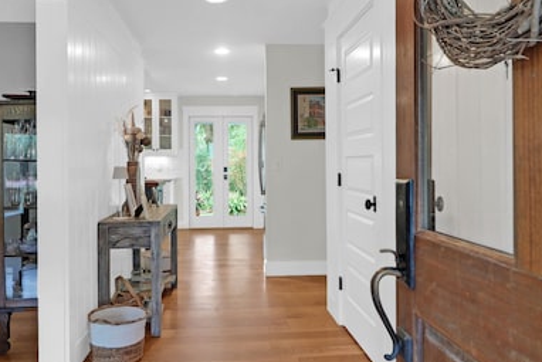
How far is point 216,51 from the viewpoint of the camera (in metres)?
4.47

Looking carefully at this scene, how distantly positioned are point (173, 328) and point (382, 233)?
5.40 ft

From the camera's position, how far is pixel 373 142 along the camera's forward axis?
2.36 metres

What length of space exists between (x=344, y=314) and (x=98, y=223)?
5.91ft

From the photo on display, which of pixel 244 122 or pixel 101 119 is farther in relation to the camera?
pixel 244 122

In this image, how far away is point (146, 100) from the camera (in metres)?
6.96

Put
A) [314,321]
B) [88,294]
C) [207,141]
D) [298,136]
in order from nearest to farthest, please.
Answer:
[88,294] → [314,321] → [298,136] → [207,141]

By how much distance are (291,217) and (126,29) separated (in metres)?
2.36

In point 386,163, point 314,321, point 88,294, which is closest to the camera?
point 386,163

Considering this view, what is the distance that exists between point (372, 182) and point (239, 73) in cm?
359

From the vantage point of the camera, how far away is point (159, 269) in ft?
9.17

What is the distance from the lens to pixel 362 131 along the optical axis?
2.56 m

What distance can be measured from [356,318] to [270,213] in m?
1.76

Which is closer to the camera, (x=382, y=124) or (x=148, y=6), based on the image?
(x=382, y=124)

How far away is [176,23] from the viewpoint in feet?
11.4

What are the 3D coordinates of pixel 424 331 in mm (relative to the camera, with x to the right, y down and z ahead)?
(298, 292, 823)

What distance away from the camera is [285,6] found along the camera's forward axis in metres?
3.13

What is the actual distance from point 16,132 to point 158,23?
150 centimetres

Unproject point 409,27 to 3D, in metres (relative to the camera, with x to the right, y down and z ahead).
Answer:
(0.28, -0.31, 0.85)

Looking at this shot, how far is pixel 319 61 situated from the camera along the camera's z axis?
4296 millimetres

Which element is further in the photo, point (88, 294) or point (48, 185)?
point (88, 294)

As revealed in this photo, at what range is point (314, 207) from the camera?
4316 millimetres

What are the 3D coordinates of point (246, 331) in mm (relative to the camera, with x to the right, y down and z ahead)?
(-175, 1036, 2880)
